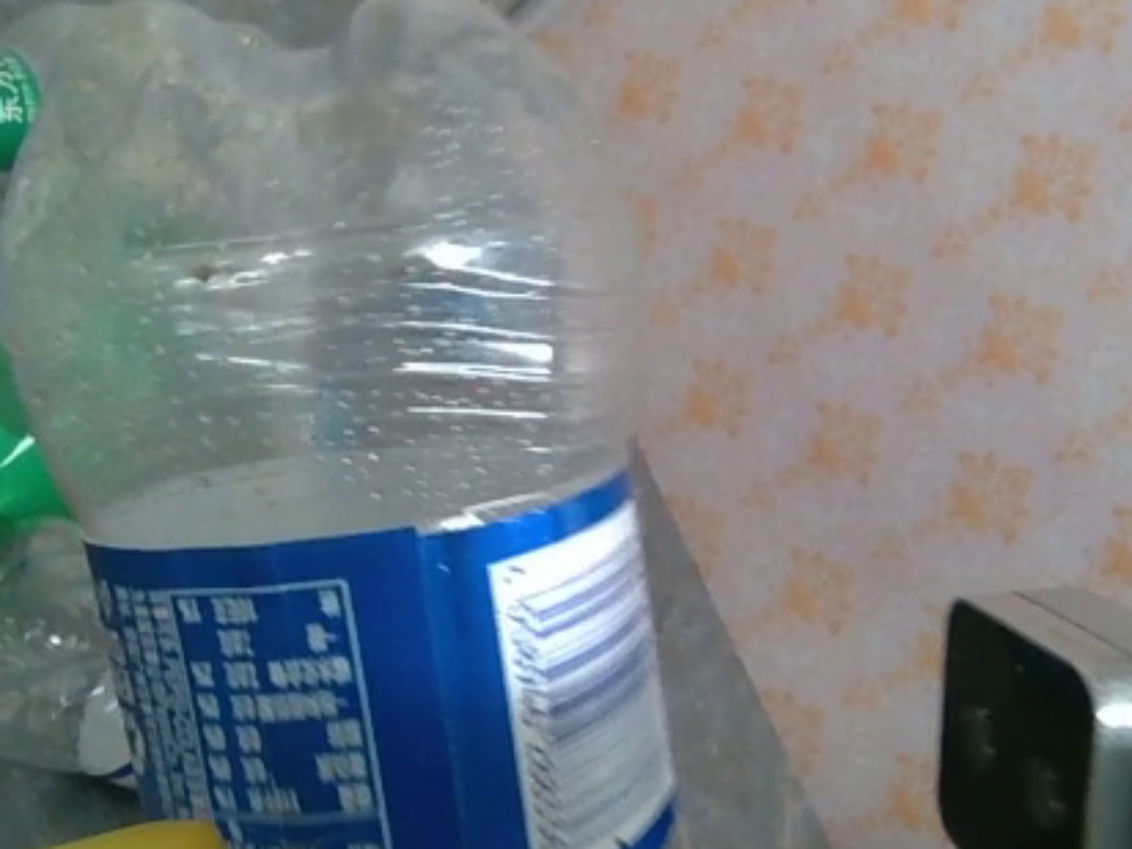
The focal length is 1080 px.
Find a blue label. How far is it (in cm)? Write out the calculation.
Location: (416, 721)
Endpoints: (138, 776), (661, 705)
Span in pixels = √((661 − 138)² + (776 − 705)²) = 528 px
Physical span ≈ 5.0 cm
Distance = focal length × physical span ÷ span in pixels = 1080 × 5.0 ÷ 528 = 10.2 cm
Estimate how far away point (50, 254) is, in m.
0.10
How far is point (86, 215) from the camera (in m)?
0.10
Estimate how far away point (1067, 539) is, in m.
0.61
